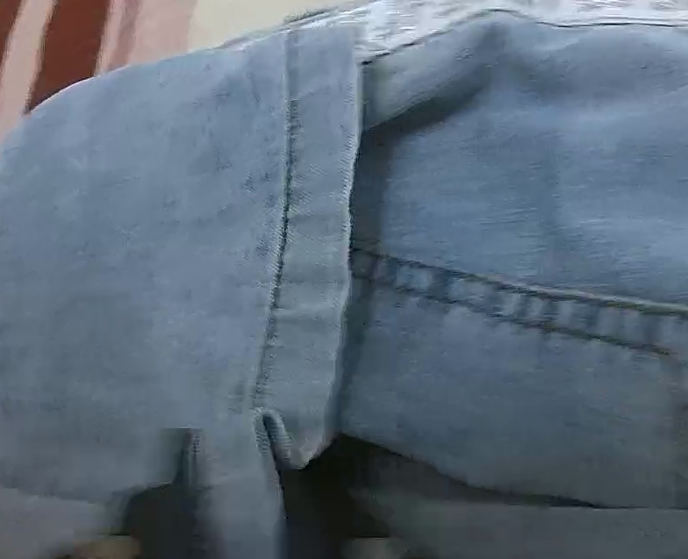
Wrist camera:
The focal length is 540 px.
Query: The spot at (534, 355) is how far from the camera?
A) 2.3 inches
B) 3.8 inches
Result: B)
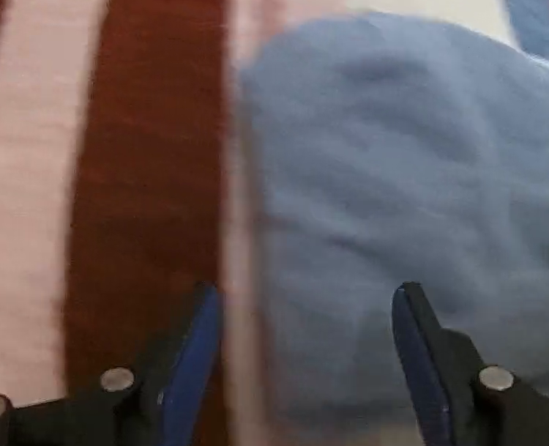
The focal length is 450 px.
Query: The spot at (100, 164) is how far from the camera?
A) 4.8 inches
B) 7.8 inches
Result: B)
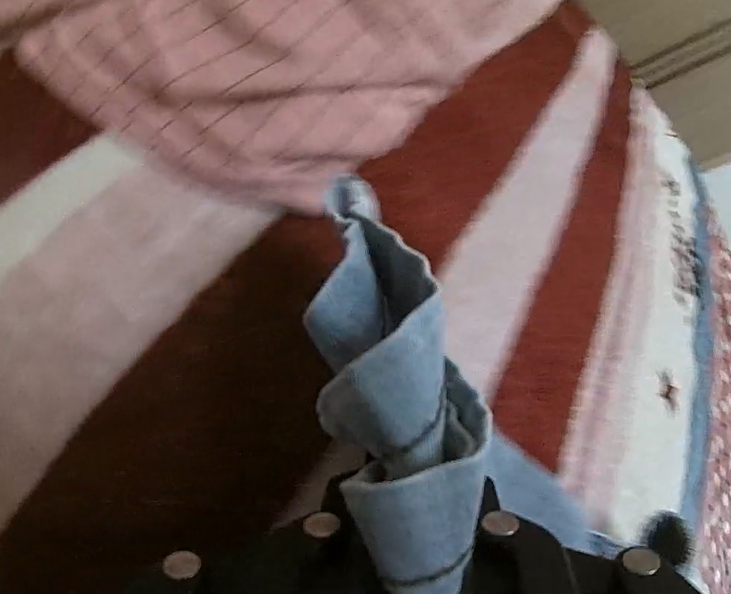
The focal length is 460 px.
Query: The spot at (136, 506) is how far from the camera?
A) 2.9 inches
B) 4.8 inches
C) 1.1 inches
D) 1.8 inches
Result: B)
